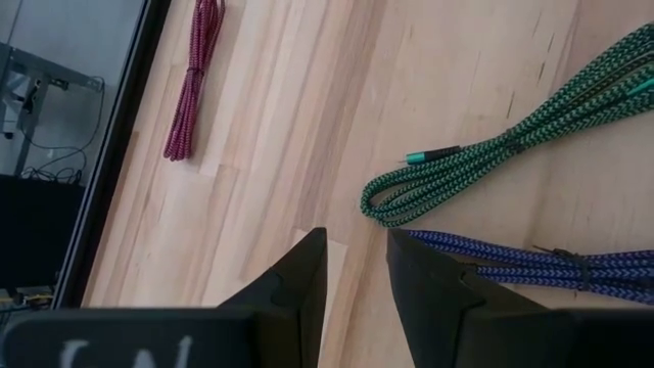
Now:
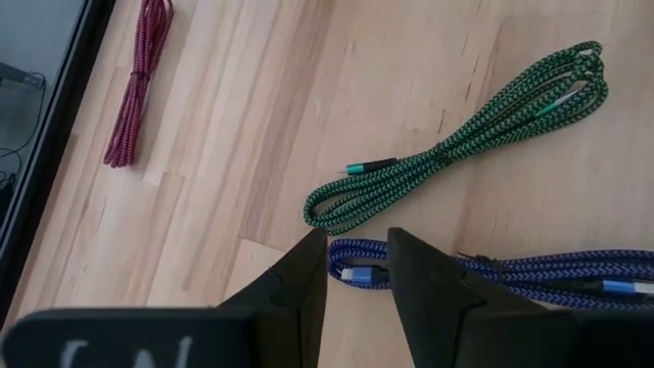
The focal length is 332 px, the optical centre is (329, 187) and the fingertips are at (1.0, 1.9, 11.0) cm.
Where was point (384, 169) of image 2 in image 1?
[447, 157]
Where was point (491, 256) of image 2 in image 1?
[571, 251]
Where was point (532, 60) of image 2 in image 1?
[620, 36]
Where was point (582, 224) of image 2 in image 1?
out of view
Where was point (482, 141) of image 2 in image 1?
[561, 125]
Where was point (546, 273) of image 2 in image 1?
[642, 270]
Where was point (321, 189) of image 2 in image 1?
[379, 179]
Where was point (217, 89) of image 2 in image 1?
[269, 81]
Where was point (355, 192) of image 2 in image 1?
[415, 182]
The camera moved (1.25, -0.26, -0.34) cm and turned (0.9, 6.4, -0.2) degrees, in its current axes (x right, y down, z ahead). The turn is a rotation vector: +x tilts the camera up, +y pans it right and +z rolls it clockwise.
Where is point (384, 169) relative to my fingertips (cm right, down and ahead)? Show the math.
In image 1: (447, 157)
Lens distortion: small
Without the rotation = (447, 157) rotated by (-0.9, -6.4, 0.2) degrees = (407, 163)
Parallax in x = 407 − 384 = 23 px
Pixels from centre = 407 − 329 = 78 px
Depth = (focal length × move right − pixels from centre × move ahead) ÷ parallax = (332 × 1.25 − 78 × (-0.34)) ÷ 23 = (415 − (-26.52)) ÷ 23 = 441.52 ÷ 23 = 19.2 cm
Right of the camera = (x − centre x) × depth ÷ focal length = (384 − 329) × 19.2 ÷ 332 = 3.2 cm
Down from the camera = (y − centre y) × depth ÷ focal length = (169 − 187) × 19.2 ÷ 332 = -1.0 cm
Offset = (right, down, depth) − fingertips = (3.2, -1.0, 19.2) − (1.0, 1.9, 11.0) = (2.2, -2.9, 8.2) cm
Between the fingers? no
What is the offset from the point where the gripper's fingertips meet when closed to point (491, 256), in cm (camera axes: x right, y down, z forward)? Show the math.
In image 1: (571, 251)
Lens distortion: small
Without the rotation = (571, 251) rotated by (-0.9, -6.4, 0.2) degrees = (519, 252)
Parallax in x = 519 − 491 = 28 px
Pixels from centre = 519 − 329 = 190 px
Depth = (focal length × move right − pixels from centre × move ahead) ÷ parallax = (332 × 1.25 − 190 × (-0.34)) ÷ 28 = (415 − (-64.6)) ÷ 28 = 479.6 ÷ 28 = 17.1 cm
Right of the camera = (x − centre x) × depth ÷ focal length = (491 − 329) × 17.1 ÷ 332 = 8.3 cm
Down from the camera = (y − centre y) × depth ÷ focal length = (256 − 187) × 17.1 ÷ 332 = 3.6 cm
Offset = (right, down, depth) − fingertips = (8.3, 3.6, 17.1) − (1.0, 1.9, 11.0) = (7.3, 1.7, 6.1) cm
Between the fingers? no
